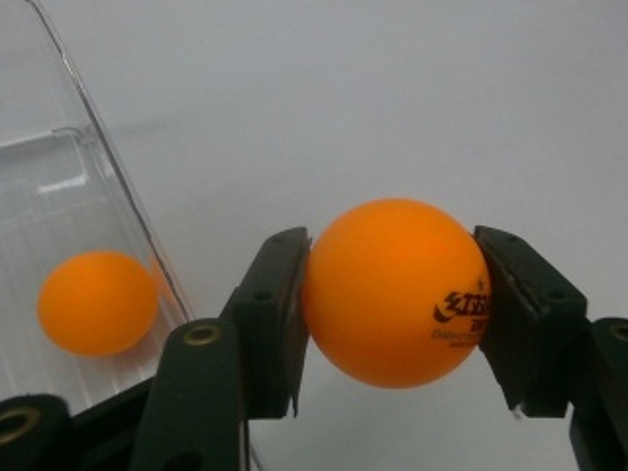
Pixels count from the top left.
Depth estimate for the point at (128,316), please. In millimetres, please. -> 163 millimetres.
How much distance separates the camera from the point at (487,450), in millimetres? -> 196 millimetres.
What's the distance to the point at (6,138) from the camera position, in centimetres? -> 22.4 centimetres.
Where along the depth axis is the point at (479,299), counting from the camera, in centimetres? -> 7.1 centimetres.
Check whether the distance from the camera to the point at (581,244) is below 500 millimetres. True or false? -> True.
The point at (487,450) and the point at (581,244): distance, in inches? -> 5.9 inches.
